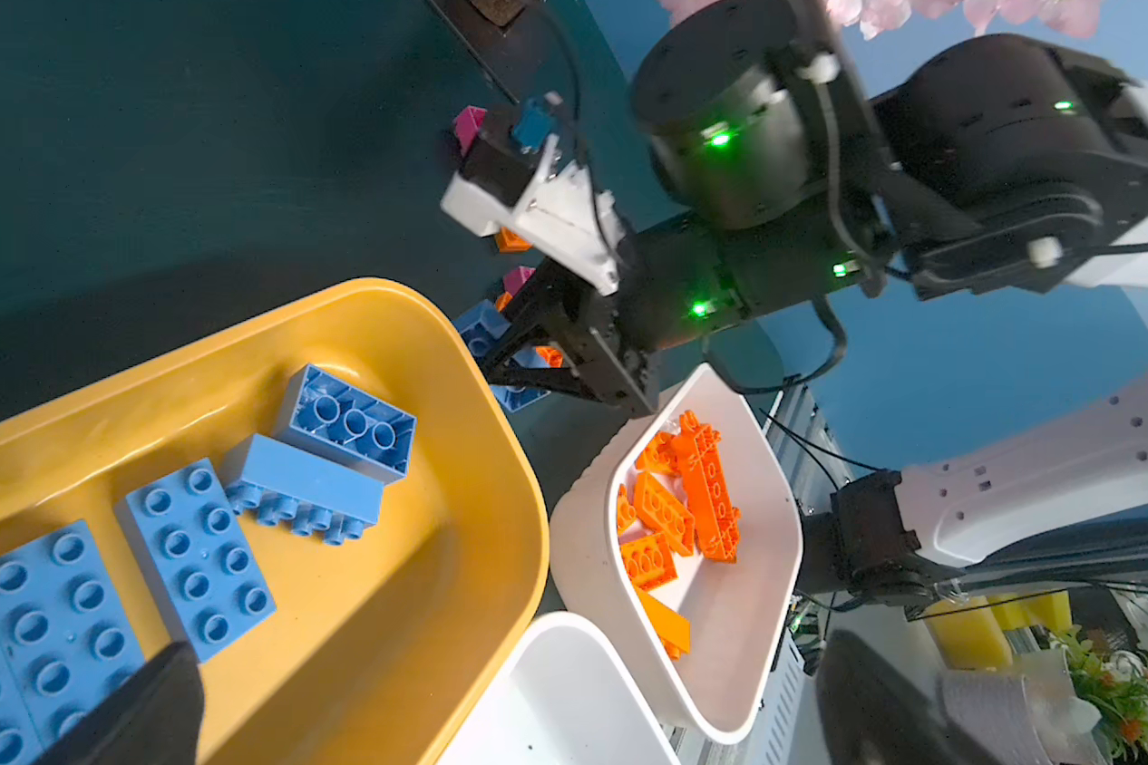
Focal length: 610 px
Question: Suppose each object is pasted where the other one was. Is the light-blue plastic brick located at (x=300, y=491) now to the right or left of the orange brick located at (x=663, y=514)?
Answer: right

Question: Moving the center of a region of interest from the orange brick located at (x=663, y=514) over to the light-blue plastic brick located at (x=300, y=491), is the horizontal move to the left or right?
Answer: left

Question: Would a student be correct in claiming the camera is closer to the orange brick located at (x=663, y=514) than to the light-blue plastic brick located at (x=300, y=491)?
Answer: no

